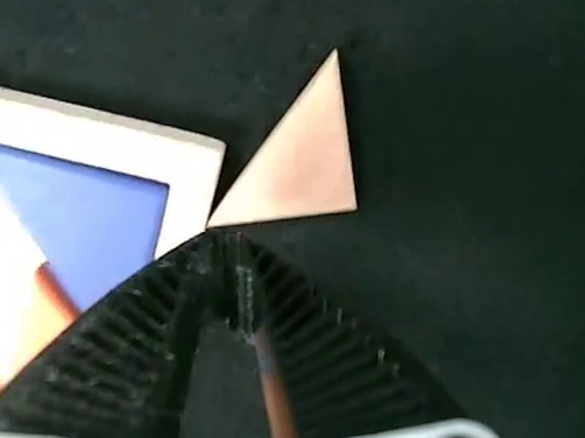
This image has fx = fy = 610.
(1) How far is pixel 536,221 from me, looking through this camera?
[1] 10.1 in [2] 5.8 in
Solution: 2
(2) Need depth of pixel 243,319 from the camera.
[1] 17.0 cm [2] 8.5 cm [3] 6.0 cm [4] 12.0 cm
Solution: 4
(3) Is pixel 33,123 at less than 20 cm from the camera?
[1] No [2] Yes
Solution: 2
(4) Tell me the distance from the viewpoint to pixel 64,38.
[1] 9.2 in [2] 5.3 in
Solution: 2
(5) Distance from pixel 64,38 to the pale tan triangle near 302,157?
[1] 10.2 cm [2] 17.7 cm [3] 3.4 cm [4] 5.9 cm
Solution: 4
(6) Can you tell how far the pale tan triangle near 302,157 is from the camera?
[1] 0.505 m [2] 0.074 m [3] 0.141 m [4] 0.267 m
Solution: 3
